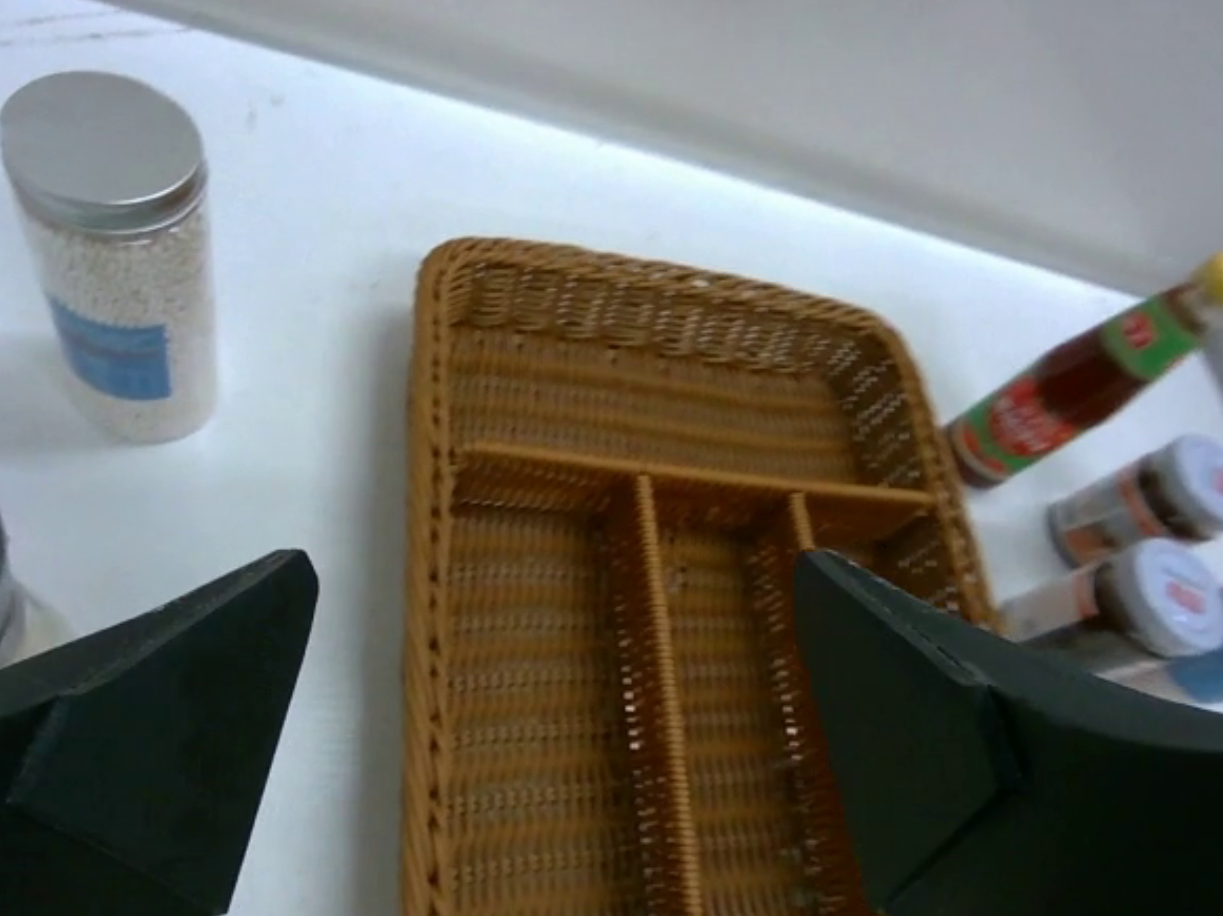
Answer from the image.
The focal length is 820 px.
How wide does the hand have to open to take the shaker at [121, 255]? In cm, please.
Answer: 5.9 cm wide.
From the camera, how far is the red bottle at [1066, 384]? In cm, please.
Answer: Estimated at 46.5 cm.
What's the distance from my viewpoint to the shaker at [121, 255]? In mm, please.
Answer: Its depth is about 267 mm.
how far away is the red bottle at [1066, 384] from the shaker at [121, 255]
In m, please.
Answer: Somewhere around 0.474 m.
